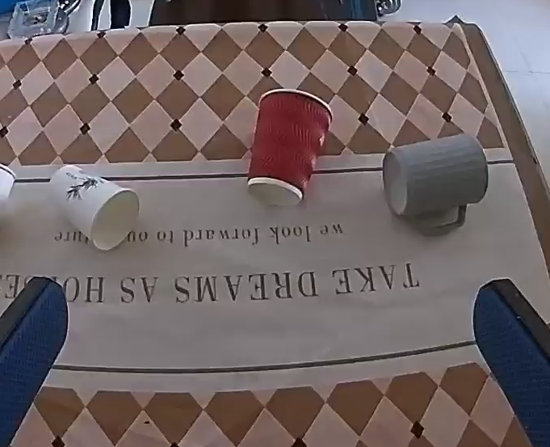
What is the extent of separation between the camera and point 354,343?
52.8 cm

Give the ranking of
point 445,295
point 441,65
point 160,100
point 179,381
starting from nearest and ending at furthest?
point 179,381
point 445,295
point 160,100
point 441,65

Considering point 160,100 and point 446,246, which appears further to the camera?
point 160,100

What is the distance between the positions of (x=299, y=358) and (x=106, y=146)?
1.168 ft

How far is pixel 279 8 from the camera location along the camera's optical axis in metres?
1.248

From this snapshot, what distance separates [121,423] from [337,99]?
0.495 meters

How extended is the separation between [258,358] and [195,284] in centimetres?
10.8

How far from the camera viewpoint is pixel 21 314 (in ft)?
0.319

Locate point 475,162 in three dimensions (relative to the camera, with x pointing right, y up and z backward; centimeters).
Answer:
(22.9, 6.4, -53.4)

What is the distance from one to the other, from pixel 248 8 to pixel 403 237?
35.72 inches

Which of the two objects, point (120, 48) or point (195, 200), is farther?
point (120, 48)

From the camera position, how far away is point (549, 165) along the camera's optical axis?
1.535 metres

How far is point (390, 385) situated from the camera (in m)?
0.510

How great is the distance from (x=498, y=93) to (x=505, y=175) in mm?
150

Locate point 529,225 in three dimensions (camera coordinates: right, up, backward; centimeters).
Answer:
(33.5, -1.2, -59.9)

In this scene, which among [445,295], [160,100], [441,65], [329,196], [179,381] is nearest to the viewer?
[179,381]

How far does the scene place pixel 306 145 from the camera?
557mm

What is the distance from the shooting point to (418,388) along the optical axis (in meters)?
0.509

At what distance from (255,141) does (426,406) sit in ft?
1.175

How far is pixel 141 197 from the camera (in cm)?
58.8

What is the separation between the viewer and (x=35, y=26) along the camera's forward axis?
1.073 meters

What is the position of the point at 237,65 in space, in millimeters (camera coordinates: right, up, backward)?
(-54, 225, -684)

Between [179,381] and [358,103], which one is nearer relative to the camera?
[179,381]
